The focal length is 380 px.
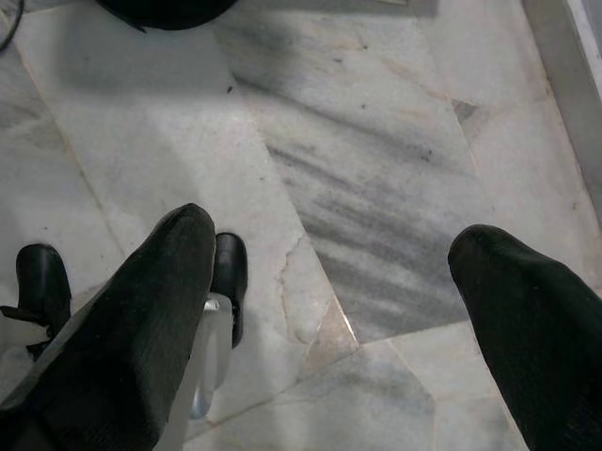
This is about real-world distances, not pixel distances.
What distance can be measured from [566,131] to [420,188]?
287 millimetres

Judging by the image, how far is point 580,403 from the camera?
0.195 feet

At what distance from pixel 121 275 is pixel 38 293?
0.656m

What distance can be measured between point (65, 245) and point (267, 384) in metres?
0.407

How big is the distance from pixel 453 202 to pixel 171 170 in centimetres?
48.6

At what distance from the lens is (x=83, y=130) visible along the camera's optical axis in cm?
61.2

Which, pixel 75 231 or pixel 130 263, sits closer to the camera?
pixel 130 263

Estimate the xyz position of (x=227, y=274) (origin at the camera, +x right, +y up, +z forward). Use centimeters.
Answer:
(-11.6, -8.4, 60.7)

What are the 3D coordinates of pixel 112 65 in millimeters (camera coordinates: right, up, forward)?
(-301, 252, 609)

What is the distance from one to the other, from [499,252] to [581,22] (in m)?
0.710

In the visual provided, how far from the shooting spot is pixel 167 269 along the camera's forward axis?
0.073m

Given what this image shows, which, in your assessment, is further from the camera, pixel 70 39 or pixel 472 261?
pixel 70 39

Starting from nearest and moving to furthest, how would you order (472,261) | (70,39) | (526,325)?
(526,325)
(472,261)
(70,39)

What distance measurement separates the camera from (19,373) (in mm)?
622

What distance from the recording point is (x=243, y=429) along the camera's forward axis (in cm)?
65.4

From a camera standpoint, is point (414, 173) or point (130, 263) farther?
point (414, 173)

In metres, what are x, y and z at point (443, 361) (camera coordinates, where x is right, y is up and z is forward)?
(0.256, -0.249, 0.679)

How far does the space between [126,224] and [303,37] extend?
426 millimetres

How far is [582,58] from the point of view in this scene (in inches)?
23.70

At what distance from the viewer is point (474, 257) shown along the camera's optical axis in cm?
9.1

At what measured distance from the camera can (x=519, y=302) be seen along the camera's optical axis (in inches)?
2.87

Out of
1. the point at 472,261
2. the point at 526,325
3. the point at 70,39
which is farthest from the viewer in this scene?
the point at 70,39

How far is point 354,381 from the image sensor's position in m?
0.667
